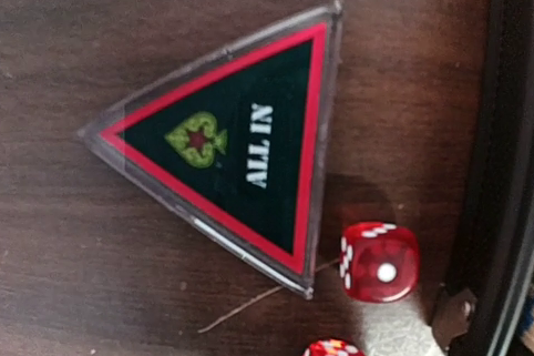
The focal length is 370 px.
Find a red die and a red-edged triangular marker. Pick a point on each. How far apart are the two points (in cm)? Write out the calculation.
Red die: at (379, 267), depth ≈ 8.1 cm
Red-edged triangular marker: at (221, 140), depth ≈ 8.4 cm
Difference across the image ≈ 4.6 cm
Depth difference = 8.4 - 8.1 = 0.3 cm
Total distance = sqrt(difference across the image^2 + depth difference^2) = sqrt(4.6^2 + 0.3^2) = 4.6 cm
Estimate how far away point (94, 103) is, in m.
0.082
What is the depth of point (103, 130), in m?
0.080
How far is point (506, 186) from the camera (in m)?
0.075
